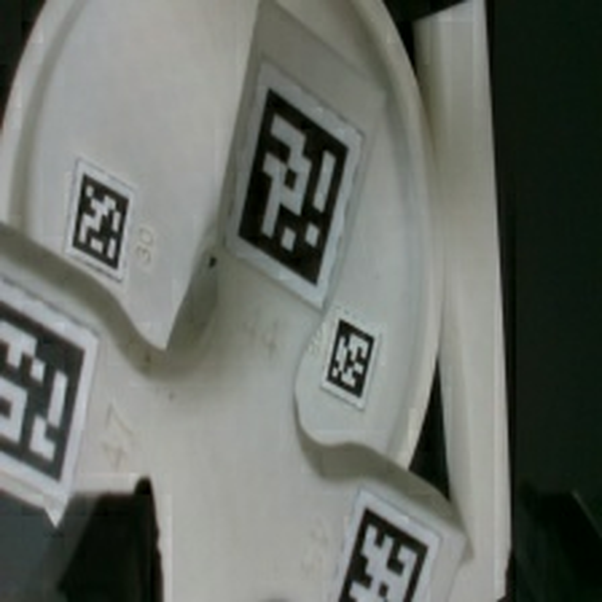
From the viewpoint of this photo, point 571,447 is 25 cm away.
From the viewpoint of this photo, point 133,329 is 10 cm away.
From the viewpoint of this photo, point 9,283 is 9 cm away.
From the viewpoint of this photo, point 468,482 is 21 cm away.
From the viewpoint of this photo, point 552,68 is 21 cm away.
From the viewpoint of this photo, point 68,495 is 10 cm away.
